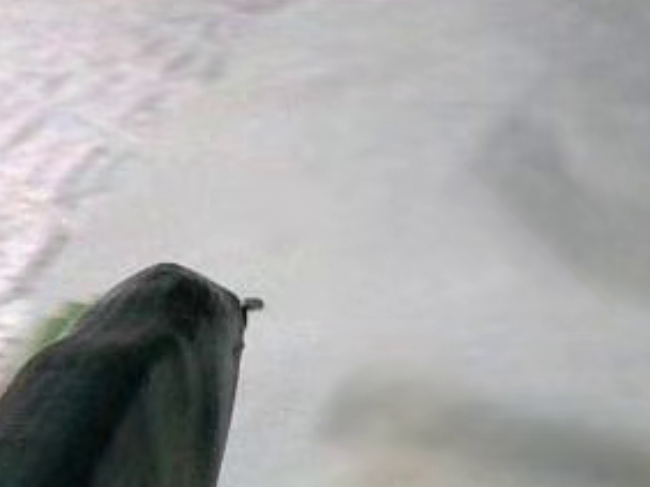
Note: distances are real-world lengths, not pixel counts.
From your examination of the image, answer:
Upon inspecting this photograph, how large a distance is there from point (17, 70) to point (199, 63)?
162mm

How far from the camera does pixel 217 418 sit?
0.098 meters

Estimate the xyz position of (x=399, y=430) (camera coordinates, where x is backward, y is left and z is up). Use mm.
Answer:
(-140, -11, -28)

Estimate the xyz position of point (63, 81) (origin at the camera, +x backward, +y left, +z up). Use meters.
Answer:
(-0.872, 0.224, 0.140)

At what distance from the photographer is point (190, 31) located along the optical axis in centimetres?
101.1

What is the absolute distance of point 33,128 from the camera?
0.772 meters

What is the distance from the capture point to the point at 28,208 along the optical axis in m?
0.638

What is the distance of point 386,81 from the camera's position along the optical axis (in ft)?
0.989

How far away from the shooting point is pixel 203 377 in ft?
0.302

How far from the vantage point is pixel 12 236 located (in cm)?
60.0

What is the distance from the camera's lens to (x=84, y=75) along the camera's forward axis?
35.08 inches

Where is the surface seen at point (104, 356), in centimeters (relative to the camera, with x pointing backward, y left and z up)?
(-7.8, 1.7, -0.9)

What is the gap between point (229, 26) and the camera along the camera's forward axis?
102.3 centimetres
